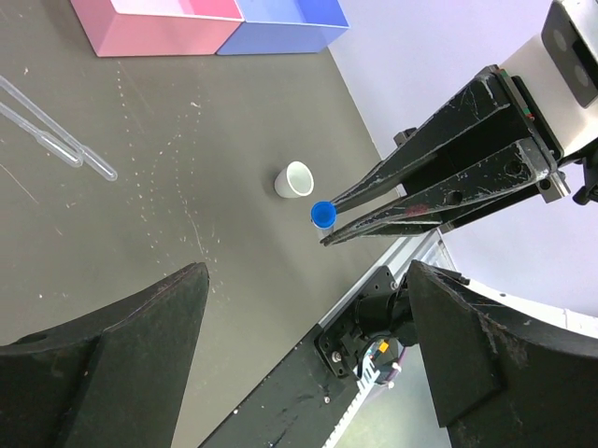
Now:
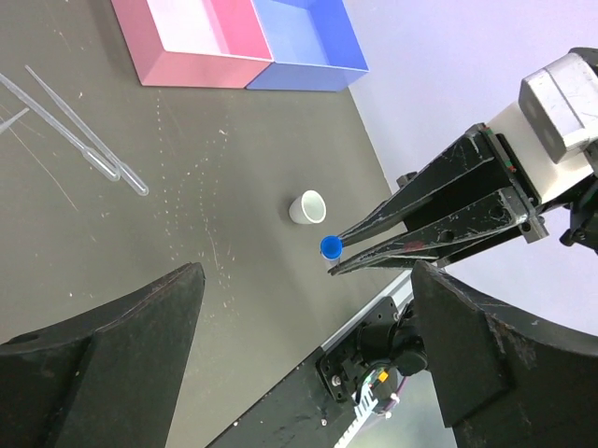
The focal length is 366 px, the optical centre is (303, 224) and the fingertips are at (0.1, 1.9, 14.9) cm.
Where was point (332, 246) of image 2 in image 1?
[324, 212]
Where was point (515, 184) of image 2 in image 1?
[534, 134]
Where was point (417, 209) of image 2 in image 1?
[419, 168]
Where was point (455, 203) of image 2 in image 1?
[463, 159]
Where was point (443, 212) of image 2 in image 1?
[449, 170]
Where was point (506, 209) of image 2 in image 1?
[525, 164]
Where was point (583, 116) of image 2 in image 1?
out of view
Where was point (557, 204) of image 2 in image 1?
[571, 159]
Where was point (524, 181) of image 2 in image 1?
[544, 131]
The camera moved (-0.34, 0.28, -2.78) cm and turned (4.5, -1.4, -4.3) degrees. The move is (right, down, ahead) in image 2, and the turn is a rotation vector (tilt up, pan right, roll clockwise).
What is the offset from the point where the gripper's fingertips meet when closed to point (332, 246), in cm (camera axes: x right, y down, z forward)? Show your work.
Match in image 1: (324, 212)
Lens distortion: small
Without the rotation = (324, 212) rotated by (-4.5, 1.4, 4.3) degrees = (333, 243)
Parallax in y = 243 - 246 = -3 px, too small to triangulate
Estimated depth ~ 21.4 cm
Right of the camera = (x - centre x) * depth / focal length = (332 - 303) * 21.4 / 366 = 1.7 cm
Down from the camera = (y - centre y) * depth / focal length = (246 - 224) * 21.4 / 366 = 1.3 cm
Offset = (right, down, depth) - fingertips = (1.7, 1.3, 21.4) - (0.1, 1.9, 14.9) = (1.6, -0.6, 6.5) cm
If I closed now, would that point be between the fingertips? no
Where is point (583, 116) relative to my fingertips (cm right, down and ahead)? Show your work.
Match in image 1: out of view, so can't triangulate
Estimated depth ~ 16.4 cm
Right of the camera ~ 12.7 cm
Down from the camera ~ -4.9 cm
Offset = (right, down, depth) - fingertips = (12.7, -4.9, 16.4) - (0.1, 1.9, 14.9) = (12.6, -6.8, 1.5) cm
If I closed now, would that point be between the fingertips? no
